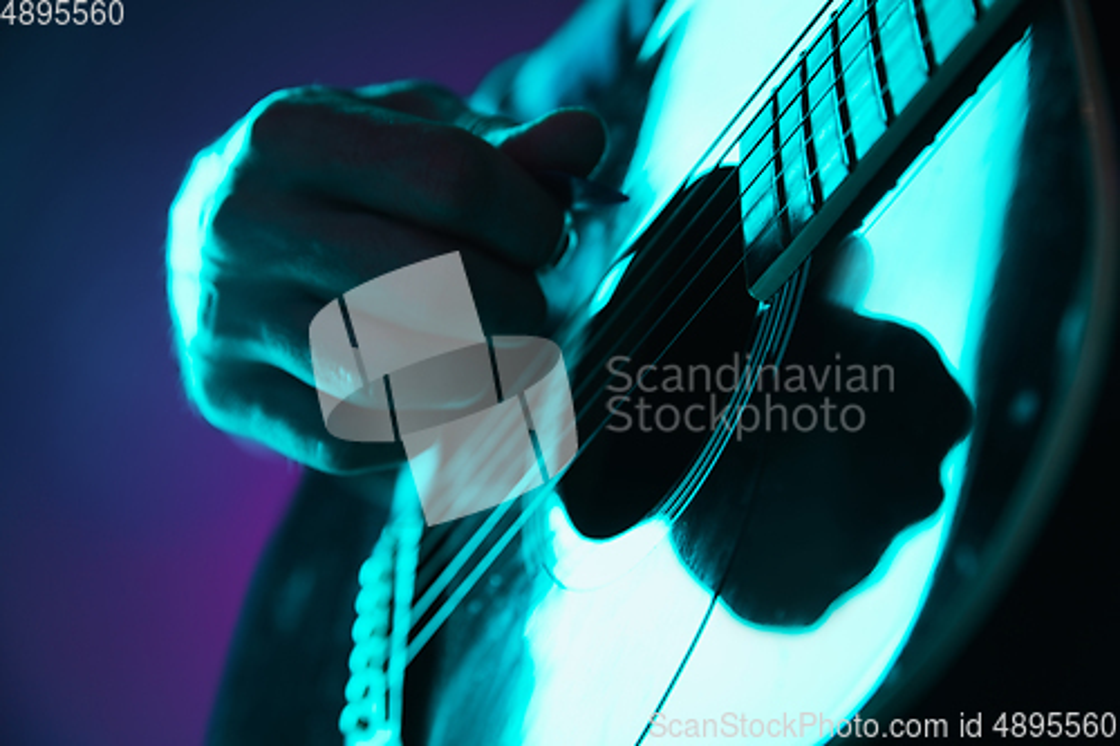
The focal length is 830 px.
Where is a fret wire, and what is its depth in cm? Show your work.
Pixel: (809, 140)
Edge pixels: (803, 57), (816, 209)
Size in the image = √((816 − 803)² + (209 − 57)²) = 153 px
True size ≈ 5.0 cm
Distance from the camera = focal length × true size ÷ size in the image = 830 × 5.0 ÷ 153 = 27.1 cm
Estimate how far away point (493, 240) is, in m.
0.371
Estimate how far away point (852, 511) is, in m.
0.248
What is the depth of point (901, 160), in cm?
25.6
